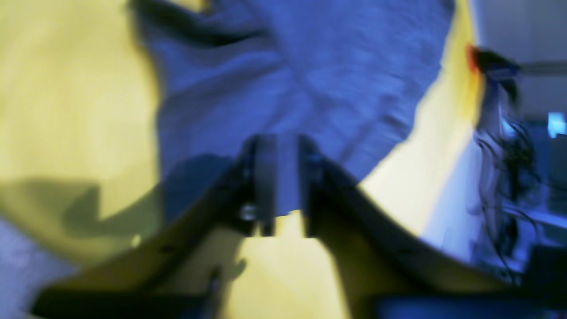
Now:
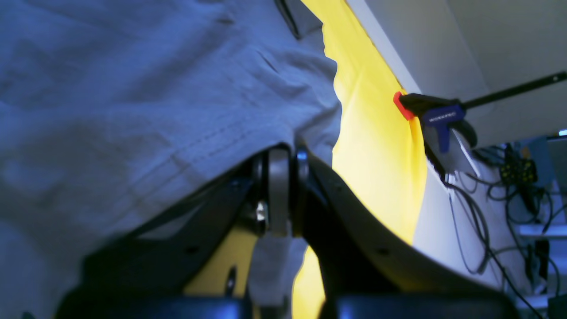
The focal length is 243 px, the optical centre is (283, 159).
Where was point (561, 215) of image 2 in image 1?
[544, 206]
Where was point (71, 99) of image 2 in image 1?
out of view
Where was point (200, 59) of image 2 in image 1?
out of view
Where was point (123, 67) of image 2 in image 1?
out of view
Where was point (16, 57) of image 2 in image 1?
out of view
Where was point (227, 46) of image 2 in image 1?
out of view
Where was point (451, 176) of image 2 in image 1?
[480, 141]
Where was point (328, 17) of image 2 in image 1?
out of view
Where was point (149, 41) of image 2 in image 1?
out of view
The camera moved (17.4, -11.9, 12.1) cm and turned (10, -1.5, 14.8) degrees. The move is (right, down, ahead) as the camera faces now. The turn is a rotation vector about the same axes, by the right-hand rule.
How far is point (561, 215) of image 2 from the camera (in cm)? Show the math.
Match in image 1: (544, 206)
Lens distortion: too large to triangulate
Depth ≈ 78.9 cm
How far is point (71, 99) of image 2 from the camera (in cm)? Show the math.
Match in image 1: out of view, so can't triangulate
Depth ≈ 14.0 cm
